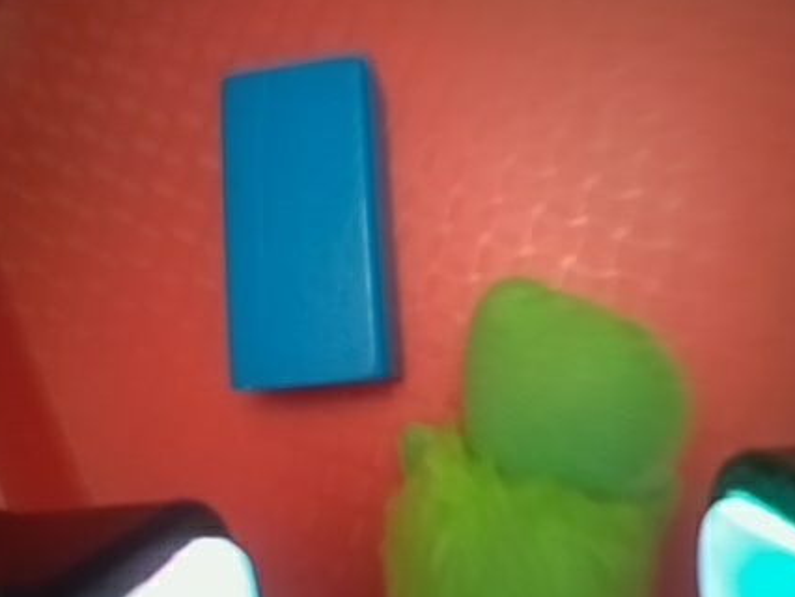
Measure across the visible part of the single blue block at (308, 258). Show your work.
True span ≈ 6.0 cm
Edges: (299, 64), (314, 386)
Span in pixels = √((314 − 299)² + (386 − 64)²) = 322 px
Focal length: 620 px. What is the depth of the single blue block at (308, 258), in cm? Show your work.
Depth = focal length × true span ÷ span in pixels = 620 × 6.0 ÷ 322 = 11.6 cm
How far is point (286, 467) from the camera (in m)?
0.118
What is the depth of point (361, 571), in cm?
11.5
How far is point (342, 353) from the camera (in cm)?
10.8
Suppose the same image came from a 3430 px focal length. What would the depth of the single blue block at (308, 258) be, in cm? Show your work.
Depth = focal length × true span ÷ span in pixels = 3430 × 6.0 ÷ 322 = 63.9 cm
